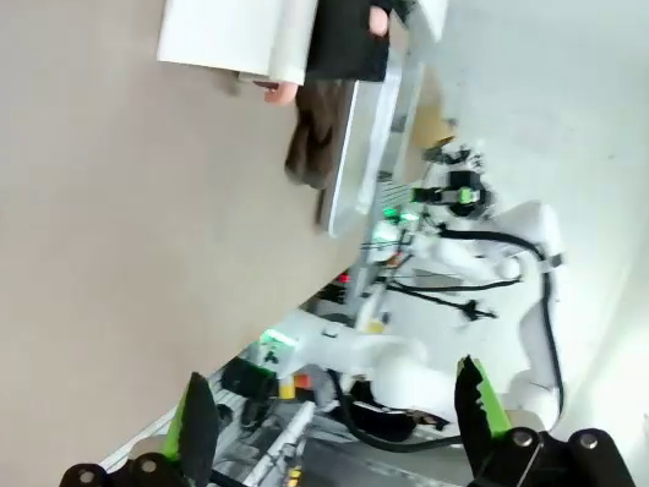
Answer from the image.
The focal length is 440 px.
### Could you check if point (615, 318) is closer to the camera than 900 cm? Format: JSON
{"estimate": true}

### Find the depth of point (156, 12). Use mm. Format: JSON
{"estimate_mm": 275}

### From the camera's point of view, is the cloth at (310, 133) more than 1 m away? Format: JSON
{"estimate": false}

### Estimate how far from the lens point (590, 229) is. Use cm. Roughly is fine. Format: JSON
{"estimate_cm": 368}

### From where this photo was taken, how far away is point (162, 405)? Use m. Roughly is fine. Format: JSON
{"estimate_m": 0.43}

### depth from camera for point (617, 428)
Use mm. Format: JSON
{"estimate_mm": 2611}

